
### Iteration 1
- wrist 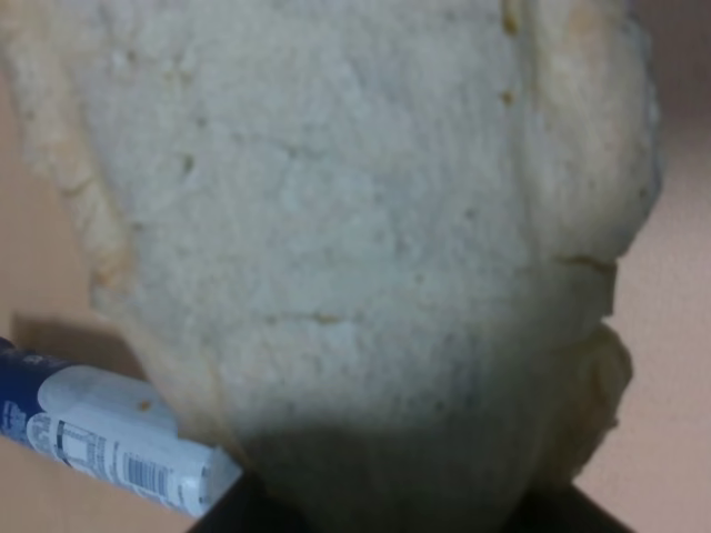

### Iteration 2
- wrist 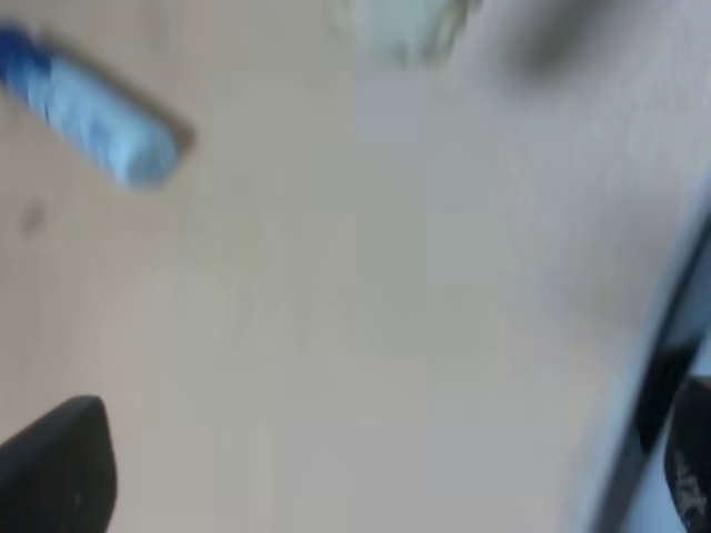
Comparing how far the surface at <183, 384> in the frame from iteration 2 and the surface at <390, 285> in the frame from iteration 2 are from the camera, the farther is the surface at <183, 384> in the frame from iteration 2.
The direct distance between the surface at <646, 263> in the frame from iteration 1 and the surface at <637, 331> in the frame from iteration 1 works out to 2.8 centimeters.
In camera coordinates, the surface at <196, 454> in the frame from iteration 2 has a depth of 44.6 centimeters.
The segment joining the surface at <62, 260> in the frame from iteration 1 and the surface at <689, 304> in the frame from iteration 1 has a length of 34.2 centimeters.
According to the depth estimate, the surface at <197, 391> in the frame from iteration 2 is 43.1 centimeters from the camera.
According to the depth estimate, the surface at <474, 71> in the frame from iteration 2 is 33.6 centimeters from the camera.
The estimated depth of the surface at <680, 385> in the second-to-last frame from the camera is 27.0 centimeters.
